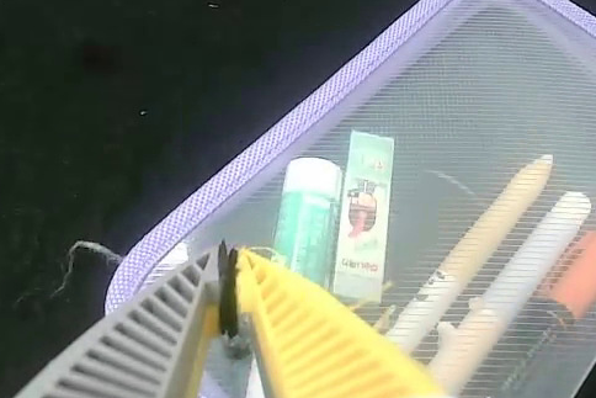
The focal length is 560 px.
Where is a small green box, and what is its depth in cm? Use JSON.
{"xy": [367, 202], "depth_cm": 20.0}
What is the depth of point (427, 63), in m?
0.235
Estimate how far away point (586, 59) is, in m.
0.243
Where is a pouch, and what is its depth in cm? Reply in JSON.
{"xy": [498, 65], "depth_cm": 23.8}
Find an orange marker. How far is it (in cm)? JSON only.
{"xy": [585, 268], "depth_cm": 19.9}
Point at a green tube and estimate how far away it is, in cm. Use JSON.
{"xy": [306, 213], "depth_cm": 19.3}
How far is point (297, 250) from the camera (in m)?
0.186
